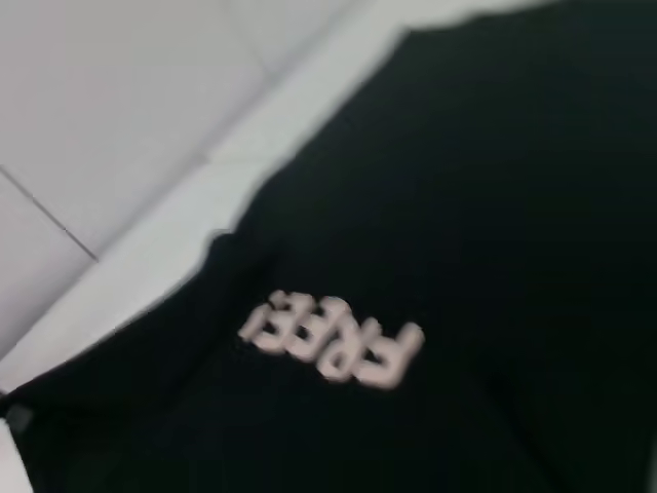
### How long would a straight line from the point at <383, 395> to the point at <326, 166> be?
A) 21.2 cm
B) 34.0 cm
B

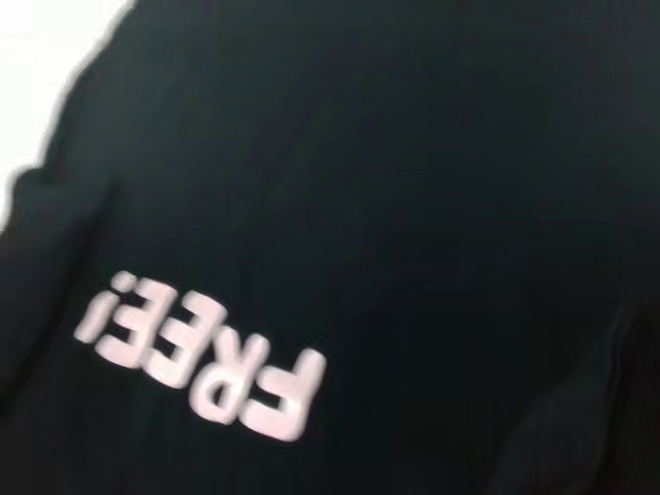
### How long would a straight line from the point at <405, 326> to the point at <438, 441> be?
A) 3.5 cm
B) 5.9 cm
B

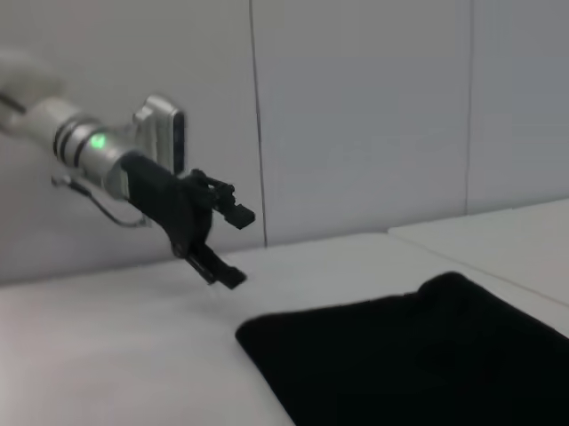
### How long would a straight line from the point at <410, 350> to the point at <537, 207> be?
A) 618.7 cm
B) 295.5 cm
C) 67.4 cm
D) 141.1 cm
C

